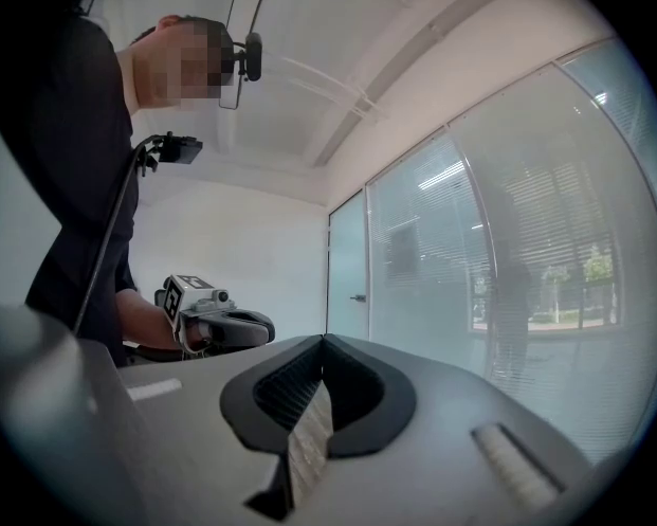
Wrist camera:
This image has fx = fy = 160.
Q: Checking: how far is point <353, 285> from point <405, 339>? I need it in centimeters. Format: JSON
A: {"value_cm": 80.0}
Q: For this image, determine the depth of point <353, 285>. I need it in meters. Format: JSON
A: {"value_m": 1.763}
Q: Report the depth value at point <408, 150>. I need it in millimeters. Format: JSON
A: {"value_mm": 1150}
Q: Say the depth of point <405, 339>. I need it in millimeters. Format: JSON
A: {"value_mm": 1111}
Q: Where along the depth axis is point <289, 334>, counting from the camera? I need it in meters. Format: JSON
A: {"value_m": 2.035}
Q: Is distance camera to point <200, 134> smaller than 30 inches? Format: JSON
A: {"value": false}
